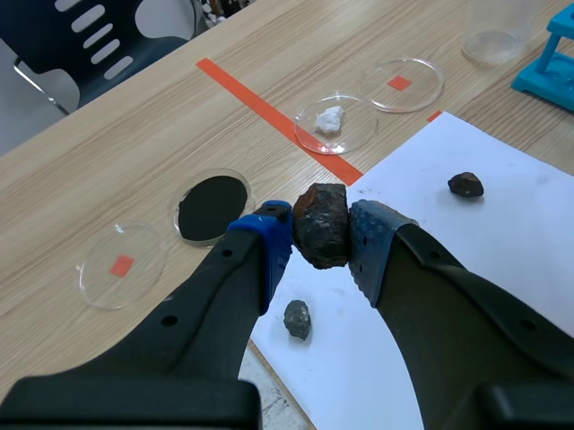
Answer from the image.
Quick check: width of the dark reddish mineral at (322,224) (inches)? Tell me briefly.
Best guess: 0.9 inches.
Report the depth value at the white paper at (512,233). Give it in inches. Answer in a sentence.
It's about 11.3 inches away.
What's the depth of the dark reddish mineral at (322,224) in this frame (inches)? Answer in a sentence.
It's roughly 5.5 inches from the lens.
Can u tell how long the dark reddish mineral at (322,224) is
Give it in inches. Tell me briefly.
Maybe 1.4 inches.
